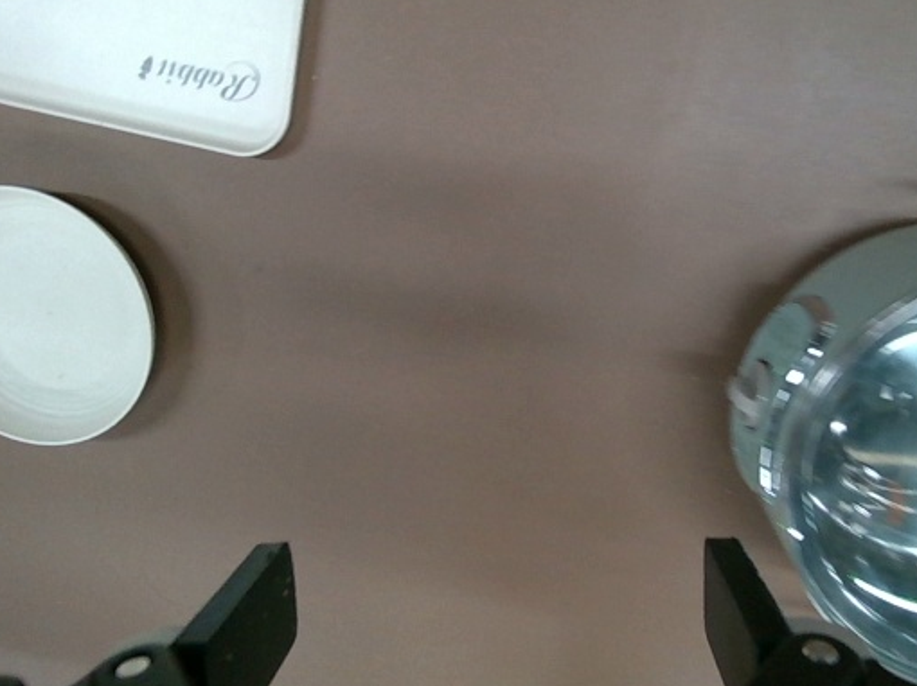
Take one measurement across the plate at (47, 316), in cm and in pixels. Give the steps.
Real size: about 18.8 cm
Edge pixels: (61, 200), (61, 444)
Apparent size = 444 - 200 = 244 px
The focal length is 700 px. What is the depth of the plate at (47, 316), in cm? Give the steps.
Depth = focal length * real size / apparent size = 700 * 18.8 / 244 = 53.9 cm
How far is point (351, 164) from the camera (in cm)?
48.3
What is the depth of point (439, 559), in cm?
54.6
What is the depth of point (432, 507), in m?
0.54
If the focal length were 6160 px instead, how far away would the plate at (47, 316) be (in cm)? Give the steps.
Depth = focal length * real size / apparent size = 6160 * 18.8 / 244 = 474.6 cm
